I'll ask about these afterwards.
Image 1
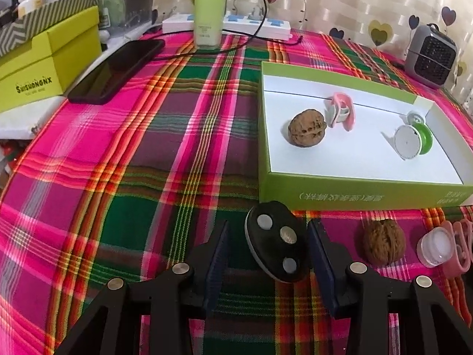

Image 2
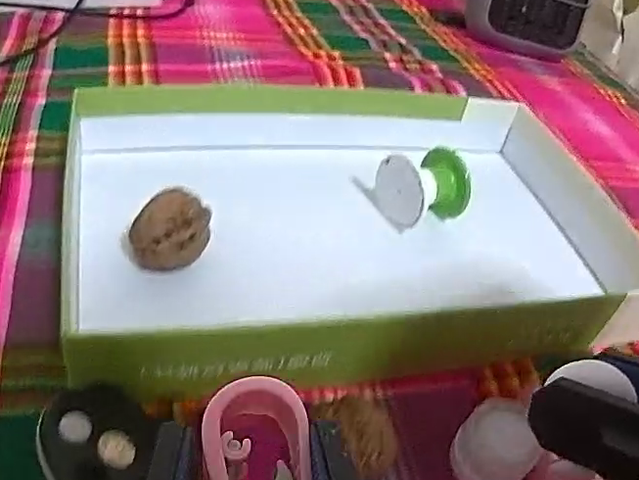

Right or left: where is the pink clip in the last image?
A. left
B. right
A
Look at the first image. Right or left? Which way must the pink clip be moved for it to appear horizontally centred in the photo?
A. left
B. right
A
